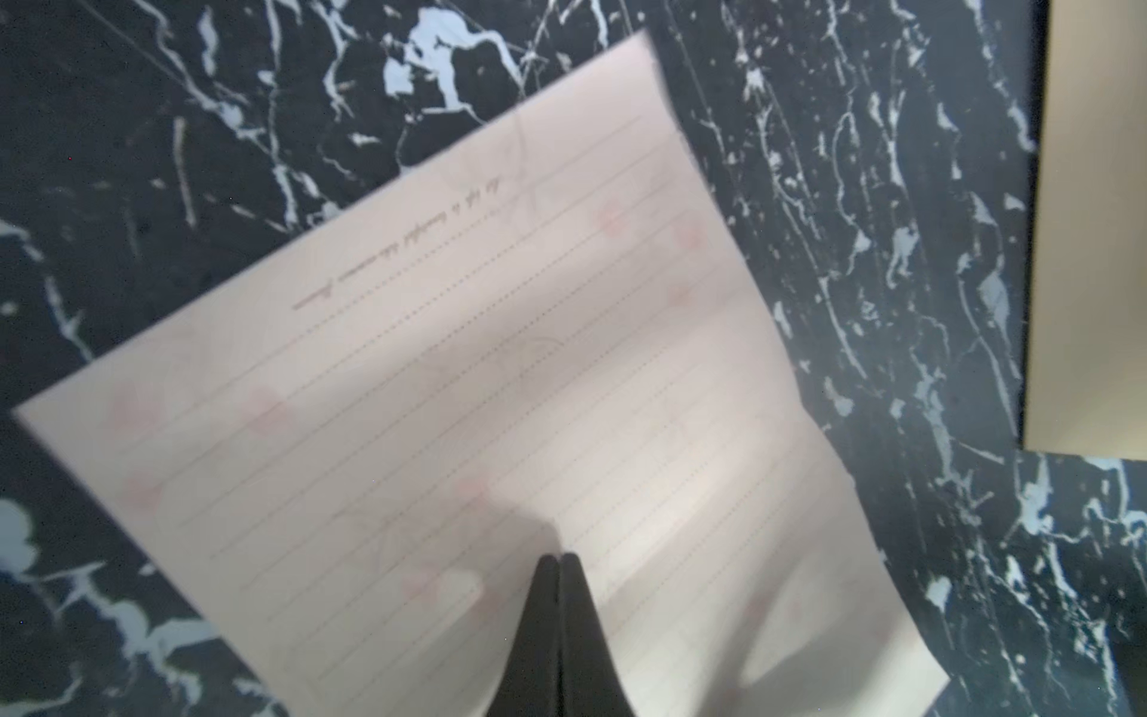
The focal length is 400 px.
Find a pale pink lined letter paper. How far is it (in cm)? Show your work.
Location: (491, 379)
Edge pixels: (266, 683), (789, 367)
Span in the image = √((789 − 266)² + (683 − 367)²) = 611 px
True span ≈ 14.5 cm
Distance from the camera = focal length × true span / span in the image = 400 × 14.5 / 611 = 9.5 cm
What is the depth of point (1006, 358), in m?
0.146
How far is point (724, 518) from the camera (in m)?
0.113
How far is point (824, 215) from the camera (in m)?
0.123
